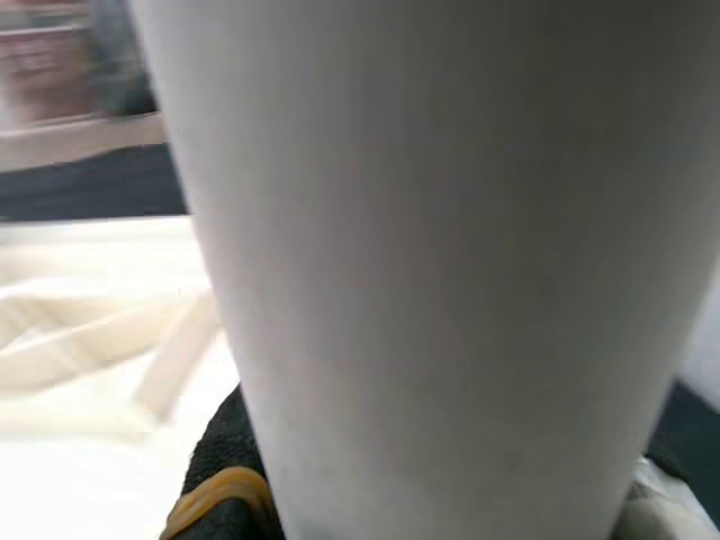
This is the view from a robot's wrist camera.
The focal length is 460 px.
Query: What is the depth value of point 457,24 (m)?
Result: Somewhere near 0.035 m.
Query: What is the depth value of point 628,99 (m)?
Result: Somewhere near 0.038 m.
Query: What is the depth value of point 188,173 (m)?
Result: Somewhere near 0.048 m.
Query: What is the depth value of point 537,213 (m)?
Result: Somewhere near 0.039 m.
